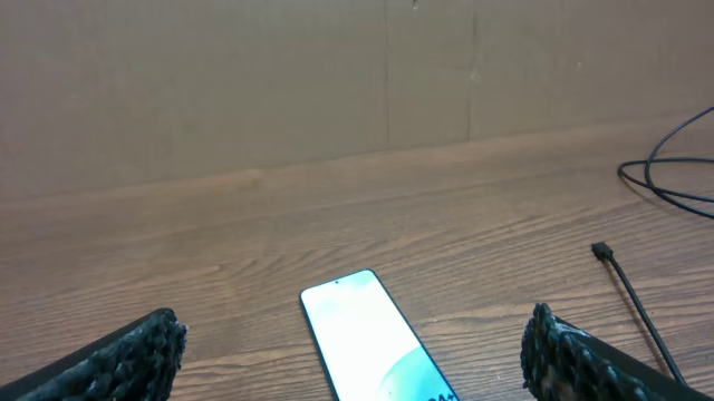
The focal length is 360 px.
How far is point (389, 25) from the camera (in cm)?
55.0
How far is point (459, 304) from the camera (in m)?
0.321
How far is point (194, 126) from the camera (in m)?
0.571
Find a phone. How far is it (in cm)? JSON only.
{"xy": [380, 365], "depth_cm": 26.5}
